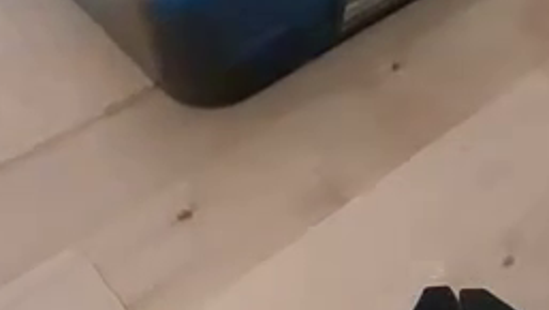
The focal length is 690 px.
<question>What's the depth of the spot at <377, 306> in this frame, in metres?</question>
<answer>Maybe 0.234 metres.</answer>
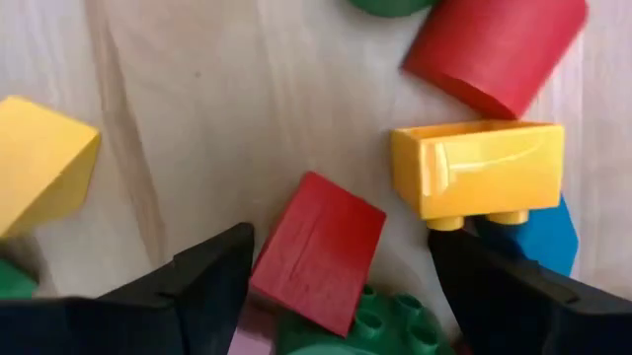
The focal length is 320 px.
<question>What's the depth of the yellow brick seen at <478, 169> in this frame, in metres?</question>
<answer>Maybe 0.072 metres.</answer>
